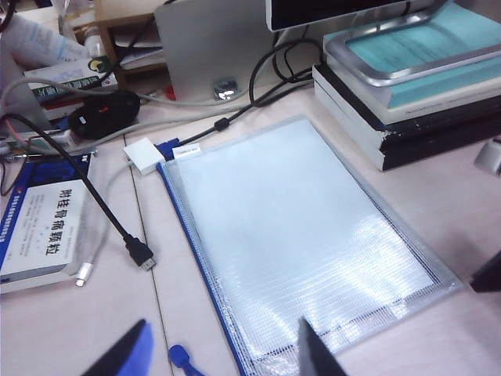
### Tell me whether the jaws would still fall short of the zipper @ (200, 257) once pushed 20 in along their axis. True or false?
false

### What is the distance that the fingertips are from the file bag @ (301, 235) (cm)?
33.6 cm

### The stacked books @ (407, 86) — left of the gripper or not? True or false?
false

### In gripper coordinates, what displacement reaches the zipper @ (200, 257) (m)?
left 0.059 m / down 0.187 m / forward 0.254 m

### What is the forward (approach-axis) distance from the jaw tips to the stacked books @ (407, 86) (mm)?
401 mm

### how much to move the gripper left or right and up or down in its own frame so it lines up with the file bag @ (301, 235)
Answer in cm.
right 6.0 cm / down 17.5 cm

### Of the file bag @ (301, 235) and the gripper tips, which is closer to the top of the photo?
the file bag @ (301, 235)

